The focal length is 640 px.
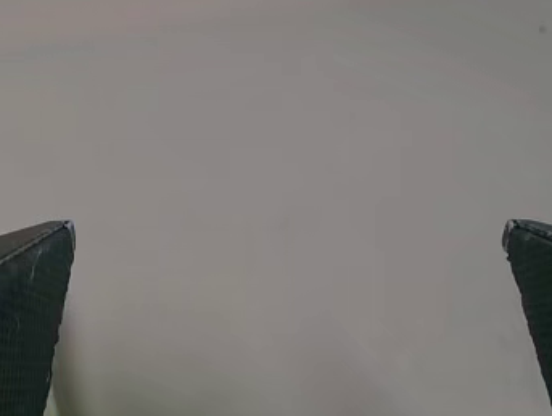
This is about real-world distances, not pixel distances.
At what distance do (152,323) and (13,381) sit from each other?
0.170 metres

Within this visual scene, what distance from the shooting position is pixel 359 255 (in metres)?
0.291

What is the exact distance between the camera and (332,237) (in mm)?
300

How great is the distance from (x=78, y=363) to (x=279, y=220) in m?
0.120

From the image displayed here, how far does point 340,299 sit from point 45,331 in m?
0.189

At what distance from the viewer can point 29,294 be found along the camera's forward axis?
8.2 cm

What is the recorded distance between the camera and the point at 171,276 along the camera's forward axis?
0.265m

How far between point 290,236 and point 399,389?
0.091 metres

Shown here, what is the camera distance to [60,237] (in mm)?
96

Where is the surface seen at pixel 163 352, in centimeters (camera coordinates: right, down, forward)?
(-4.2, 5.3, 23.2)

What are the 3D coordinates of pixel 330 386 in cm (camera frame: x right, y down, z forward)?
(1.9, 6.3, 22.9)

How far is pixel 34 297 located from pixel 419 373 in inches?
7.22

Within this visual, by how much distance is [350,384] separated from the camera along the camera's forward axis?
0.231 metres

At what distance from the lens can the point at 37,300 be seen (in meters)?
0.085

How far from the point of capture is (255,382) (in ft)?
0.742

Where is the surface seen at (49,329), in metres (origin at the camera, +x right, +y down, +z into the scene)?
(-0.033, 0.017, 0.089)

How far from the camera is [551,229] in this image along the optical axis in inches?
3.86
